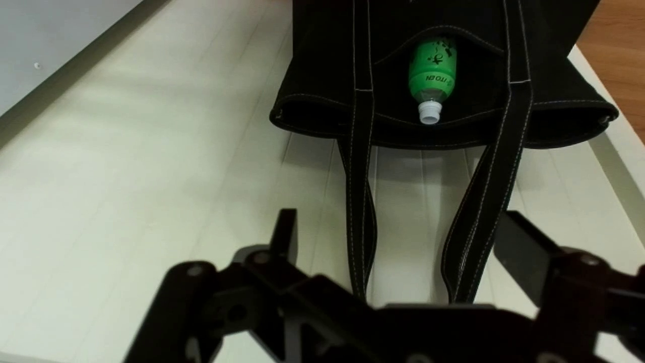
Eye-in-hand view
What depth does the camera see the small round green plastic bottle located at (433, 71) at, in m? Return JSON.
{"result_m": 0.500}
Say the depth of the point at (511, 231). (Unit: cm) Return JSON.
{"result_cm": 14.7}
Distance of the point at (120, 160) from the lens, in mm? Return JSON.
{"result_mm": 640}
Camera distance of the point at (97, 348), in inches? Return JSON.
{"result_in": 17.0}
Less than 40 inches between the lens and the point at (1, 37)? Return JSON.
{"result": true}
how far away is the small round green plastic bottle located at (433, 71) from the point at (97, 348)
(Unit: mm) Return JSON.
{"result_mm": 541}
